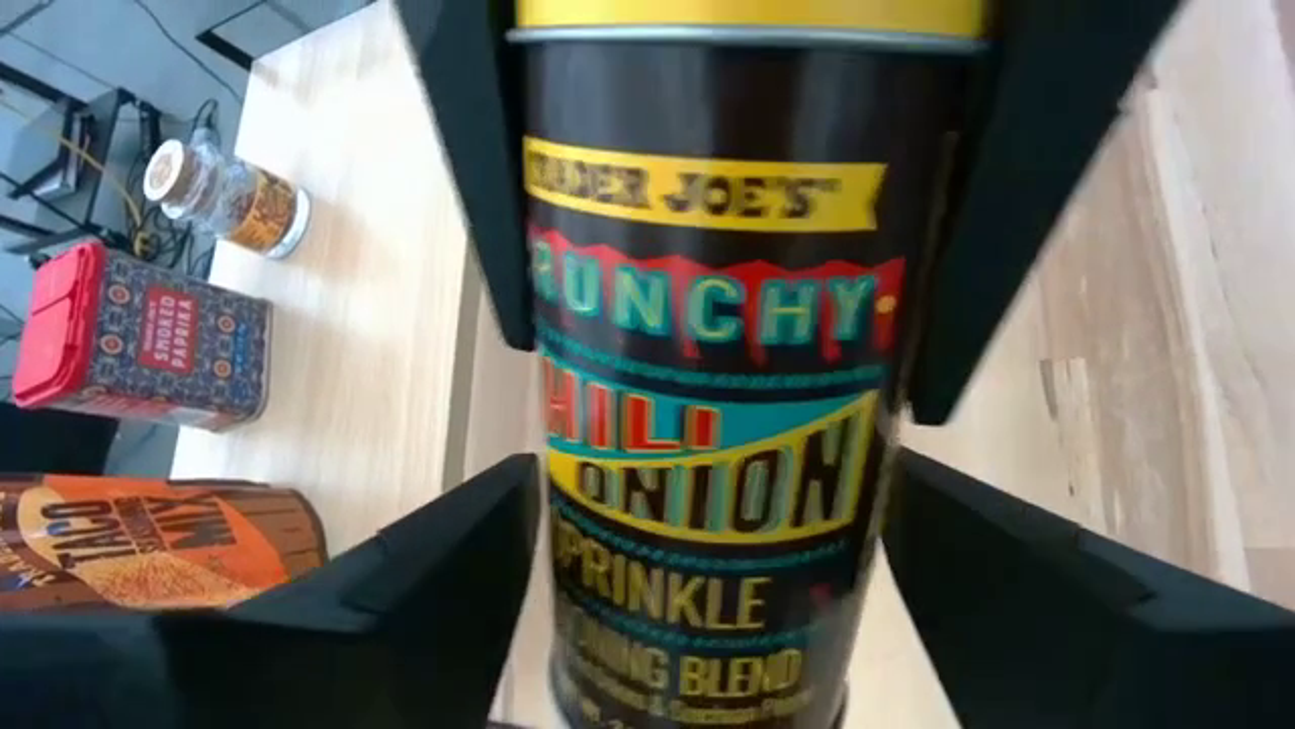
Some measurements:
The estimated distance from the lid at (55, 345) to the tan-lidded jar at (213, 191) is ninety-one millimetres.
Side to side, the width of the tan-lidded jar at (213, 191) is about thirty-seven millimetres.
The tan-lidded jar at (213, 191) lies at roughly three hundred two millimetres from the camera.
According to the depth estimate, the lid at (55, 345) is two hundred sixty millimetres from the camera.
